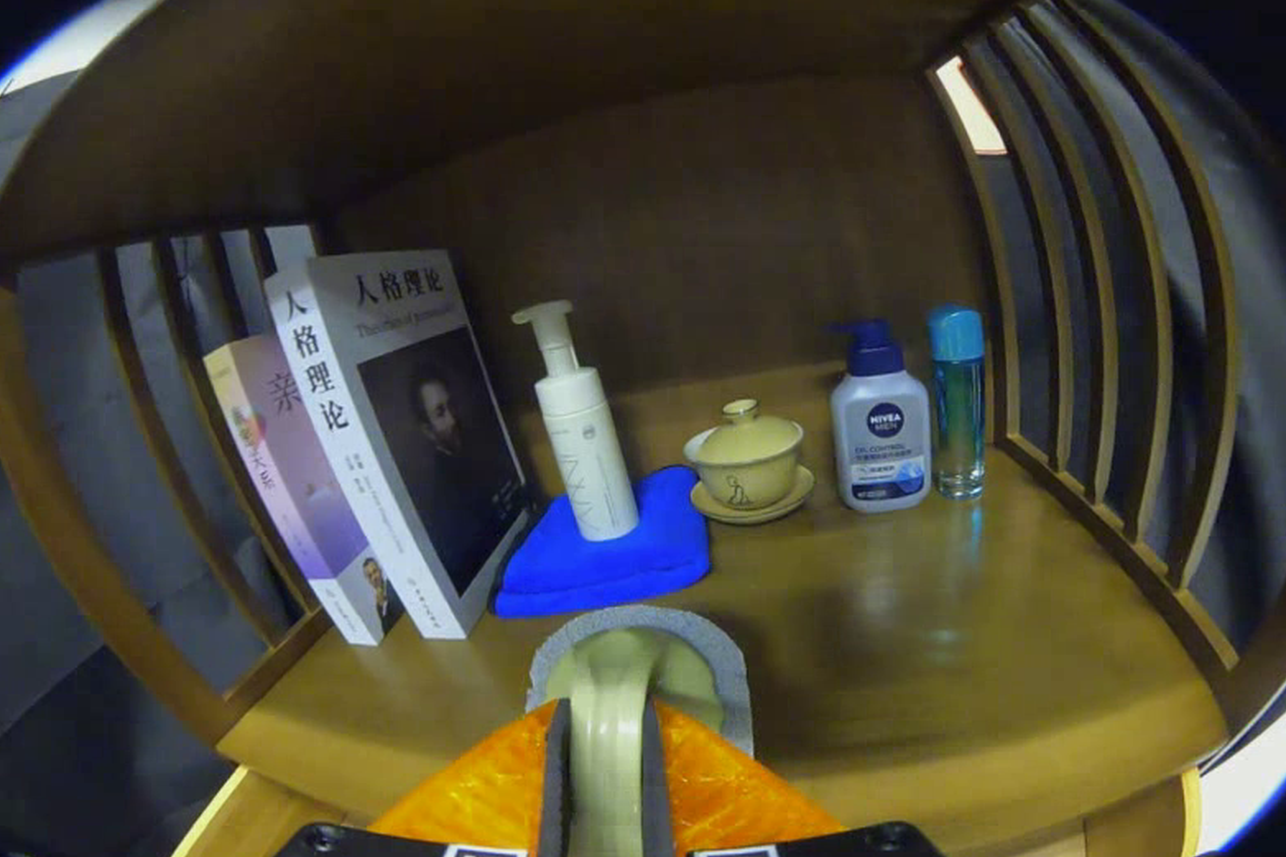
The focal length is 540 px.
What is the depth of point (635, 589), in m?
0.308
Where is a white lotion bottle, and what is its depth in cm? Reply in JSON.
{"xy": [571, 390], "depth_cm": 32.6}
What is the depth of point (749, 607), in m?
0.279
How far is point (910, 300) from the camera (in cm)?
33.7
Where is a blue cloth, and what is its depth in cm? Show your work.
Position in the image: (571, 574)
Endpoints: (504, 575), (705, 519)
Apparent size = √((705 − 504)² + (575 − 519)²) = 209 px
True size ≈ 13.2 cm
Distance from the camera = focal length × true size ÷ apparent size = 540 × 13.2 ÷ 209 = 34.1 cm
